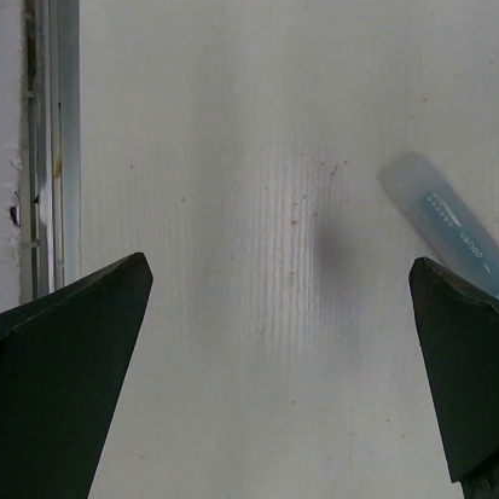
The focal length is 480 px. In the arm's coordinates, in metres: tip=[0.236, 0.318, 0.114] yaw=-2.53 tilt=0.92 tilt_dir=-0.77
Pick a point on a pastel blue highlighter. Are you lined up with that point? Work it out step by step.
Pastel blue highlighter: at (412, 181)
Spot straight below the gripper: (332, 250)
Offset right in the image ≈ 0.040 m
Offset up in the image ≈ 0.034 m
Image right, in the arm's axes = (cos(yaw), sin(yaw)) = (cos(-2.53), sin(-2.53)) = (-0.819, -0.574)
Image up, in the arm's axes = (-sin(yaw), cos(yaw)) = (0.574, -0.819)
Move = offset right × image right + offset up × image up = 0.040 × (-0.819, -0.574) + 0.034 × (0.574, -0.819) = (-0.013, -0.051) m
New position = tip + move = (0.236, 0.318) + (-0.013, -0.051) = (0.223, 0.267) m
Length of the move = √((-0.013)² + (-0.051)²) = 0.053 m
Lined up (within 0.02 m)? 0.053 ≥ 0.02, so no
